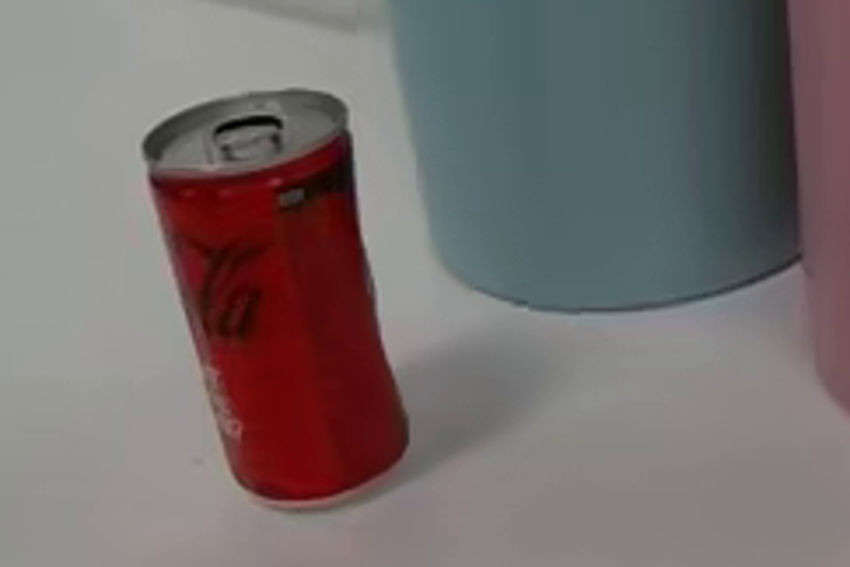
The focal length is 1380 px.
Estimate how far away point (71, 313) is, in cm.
49.4
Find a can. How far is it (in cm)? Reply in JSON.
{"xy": [260, 222], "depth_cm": 32.8}
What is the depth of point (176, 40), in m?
0.765
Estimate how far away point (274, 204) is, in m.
0.327
